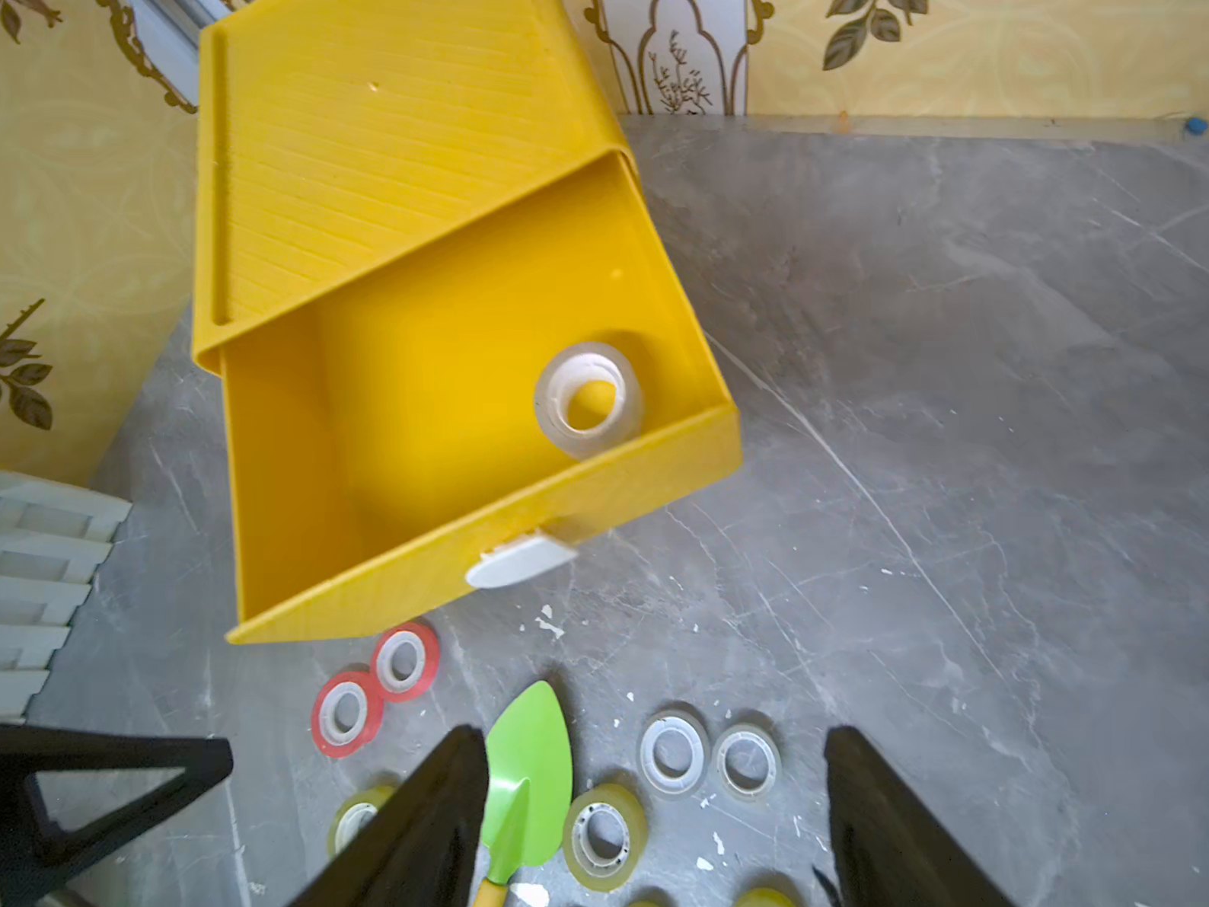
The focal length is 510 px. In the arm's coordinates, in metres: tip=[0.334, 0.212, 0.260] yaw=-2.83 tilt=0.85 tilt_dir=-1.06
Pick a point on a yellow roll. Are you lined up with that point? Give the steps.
Yellow roll: pixel (601, 873)
Where the gripper would land if lowered vertically: (734, 692)
Error right in the picture ≈ -0.083 m
Error up in the picture ≈ -0.093 m
Picture right, in the arm's axes = (cos(yaw), sin(yaw)) = (cos(-2.83), sin(-2.83)) = (-0.952, -0.307)
Picture up, in the arm's axes = (-sin(yaw), cos(yaw)) = (0.307, -0.952)
Move = error right × picture right + error up × picture up = -0.083 × (-0.952, -0.307) + (-0.093) × (0.307, -0.952) = (0.050, 0.114) m
Target = tip + move = (0.334, 0.212) + (0.050, 0.114) = (0.384, 0.326) m
Distance to move = √(0.050² + 0.114²) = 0.124 m
Lined up (within 0.02 m)? 0.124 ≥ 0.02, so no
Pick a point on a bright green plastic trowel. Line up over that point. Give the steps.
Bright green plastic trowel: pixel (530, 756)
Where the gripper would land if lowered vertically: (734, 692)
Error right in the picture ≈ -0.135 m
Error up in the picture ≈ -0.038 m
Picture right, in the arm's axes = (cos(yaw), sin(yaw)) = (cos(-2.83), sin(-2.83)) = (-0.952, -0.307)
Picture up, in the arm's axes = (-sin(yaw), cos(yaw)) = (0.307, -0.952)
Move = error right × picture right + error up × picture up = -0.135 × (-0.952, -0.307) + (-0.038) × (0.307, -0.952) = (0.117, 0.078) m
Target = tip + move = (0.334, 0.212) + (0.117, 0.078) = (0.451, 0.290) m
Distance to move = √(0.117² + 0.078²) = 0.141 m
Lined up to begin with (within 0.02 m)? 0.141 ≥ 0.02, so no
